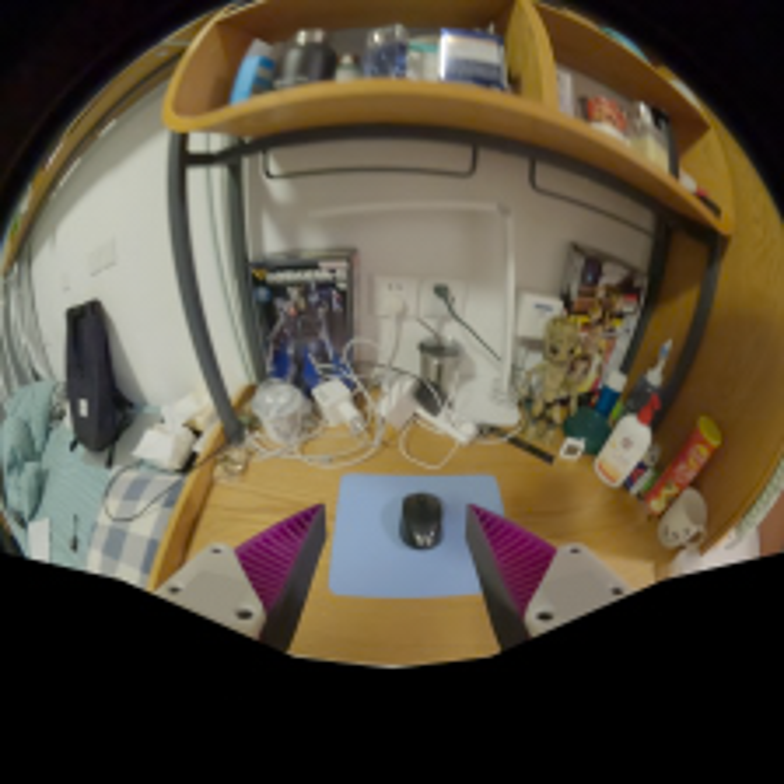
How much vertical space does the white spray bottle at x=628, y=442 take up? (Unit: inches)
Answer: approx. 5.9 in
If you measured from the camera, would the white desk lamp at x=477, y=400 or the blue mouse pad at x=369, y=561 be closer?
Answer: the blue mouse pad
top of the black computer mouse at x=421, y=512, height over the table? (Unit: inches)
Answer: approx. 2.0 in
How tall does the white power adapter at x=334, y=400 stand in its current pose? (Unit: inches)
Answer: approx. 2.5 in
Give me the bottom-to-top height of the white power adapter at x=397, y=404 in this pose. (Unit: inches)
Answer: approx. 4.0 in
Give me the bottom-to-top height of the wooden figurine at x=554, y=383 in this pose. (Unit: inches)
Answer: approx. 8.5 in
